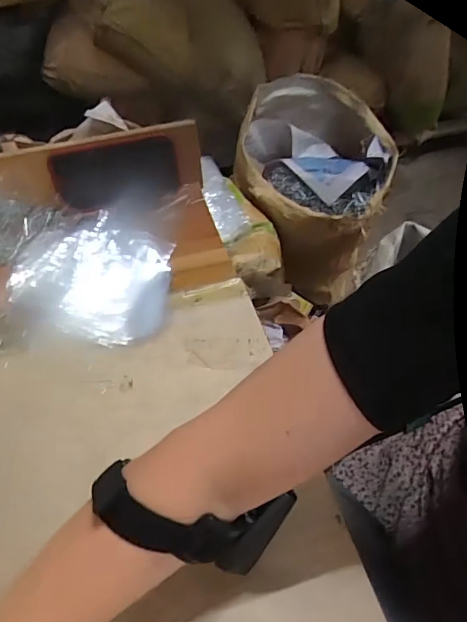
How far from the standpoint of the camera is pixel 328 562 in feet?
1.085

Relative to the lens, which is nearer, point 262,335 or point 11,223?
point 262,335

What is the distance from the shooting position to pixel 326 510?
1.148 feet

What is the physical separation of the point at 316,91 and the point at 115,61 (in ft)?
2.876

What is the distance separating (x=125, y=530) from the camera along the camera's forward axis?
0.250m

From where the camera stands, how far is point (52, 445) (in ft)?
1.323

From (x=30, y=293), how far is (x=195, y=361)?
19.7 centimetres

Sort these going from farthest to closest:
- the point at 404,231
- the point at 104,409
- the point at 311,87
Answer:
1. the point at 311,87
2. the point at 404,231
3. the point at 104,409

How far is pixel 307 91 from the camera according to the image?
2.972 ft

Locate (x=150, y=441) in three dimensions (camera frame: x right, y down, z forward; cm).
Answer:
(-7.2, 11.4, 39.8)

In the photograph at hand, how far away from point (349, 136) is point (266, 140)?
0.633 ft

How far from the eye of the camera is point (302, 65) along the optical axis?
1.496m

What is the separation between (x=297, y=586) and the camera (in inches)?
12.51

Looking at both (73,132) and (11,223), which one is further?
(73,132)

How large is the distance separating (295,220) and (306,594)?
0.618 m

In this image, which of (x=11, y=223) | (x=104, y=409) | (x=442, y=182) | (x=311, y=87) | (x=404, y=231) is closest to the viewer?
(x=104, y=409)

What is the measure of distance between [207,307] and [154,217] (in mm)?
156

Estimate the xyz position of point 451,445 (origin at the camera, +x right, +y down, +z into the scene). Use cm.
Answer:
(23.5, 14.6, 49.1)

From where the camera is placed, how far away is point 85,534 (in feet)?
0.837

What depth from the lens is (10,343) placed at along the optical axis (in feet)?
1.534

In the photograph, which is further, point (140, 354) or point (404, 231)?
point (404, 231)

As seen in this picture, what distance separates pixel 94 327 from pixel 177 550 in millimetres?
262

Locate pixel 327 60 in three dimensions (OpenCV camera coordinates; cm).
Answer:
(32.2, -86.0, 155.8)
